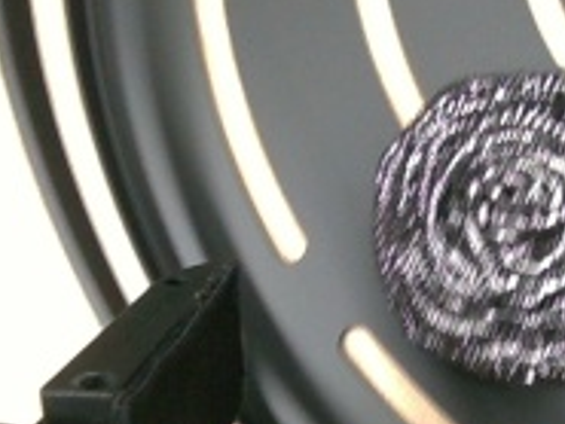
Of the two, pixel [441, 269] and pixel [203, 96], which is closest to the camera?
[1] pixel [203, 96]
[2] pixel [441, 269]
2
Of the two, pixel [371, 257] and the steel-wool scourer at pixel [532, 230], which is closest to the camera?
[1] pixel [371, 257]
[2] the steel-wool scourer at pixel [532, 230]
2
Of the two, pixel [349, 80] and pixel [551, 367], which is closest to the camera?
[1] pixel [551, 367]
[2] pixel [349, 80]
1
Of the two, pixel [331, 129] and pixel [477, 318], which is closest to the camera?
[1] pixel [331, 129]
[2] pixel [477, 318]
2
